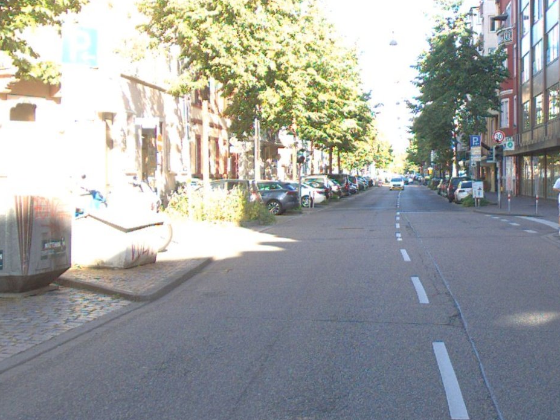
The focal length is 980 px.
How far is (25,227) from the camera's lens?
12588 mm

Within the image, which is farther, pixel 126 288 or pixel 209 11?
pixel 209 11

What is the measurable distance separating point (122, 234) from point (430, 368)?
8858 mm

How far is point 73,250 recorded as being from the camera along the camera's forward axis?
45.4 feet

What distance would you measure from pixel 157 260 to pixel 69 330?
22.5ft

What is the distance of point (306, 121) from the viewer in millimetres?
61528

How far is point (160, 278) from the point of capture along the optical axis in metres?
14.6

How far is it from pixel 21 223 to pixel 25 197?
0.35m

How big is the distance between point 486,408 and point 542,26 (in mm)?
52631

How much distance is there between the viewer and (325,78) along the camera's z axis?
59.3 metres

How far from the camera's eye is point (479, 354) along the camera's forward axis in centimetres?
846

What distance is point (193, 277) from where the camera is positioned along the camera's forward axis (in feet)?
51.8

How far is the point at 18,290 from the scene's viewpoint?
12914mm

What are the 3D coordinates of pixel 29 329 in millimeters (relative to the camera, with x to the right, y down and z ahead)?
(-2459, 1120, 10133)

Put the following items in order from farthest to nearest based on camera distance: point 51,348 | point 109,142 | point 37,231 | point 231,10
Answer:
point 109,142, point 231,10, point 37,231, point 51,348

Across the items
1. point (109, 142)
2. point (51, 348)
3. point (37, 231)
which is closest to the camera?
point (51, 348)

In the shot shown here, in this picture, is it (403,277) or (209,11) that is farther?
(209,11)

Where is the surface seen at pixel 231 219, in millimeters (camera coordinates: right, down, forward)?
(-1557, 283, 32493)

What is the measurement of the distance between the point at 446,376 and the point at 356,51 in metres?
53.5

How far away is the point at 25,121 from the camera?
33.5 metres

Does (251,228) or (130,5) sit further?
(130,5)

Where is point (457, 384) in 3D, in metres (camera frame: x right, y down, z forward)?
(1.33, 1.25, 7.27)

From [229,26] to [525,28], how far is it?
151ft
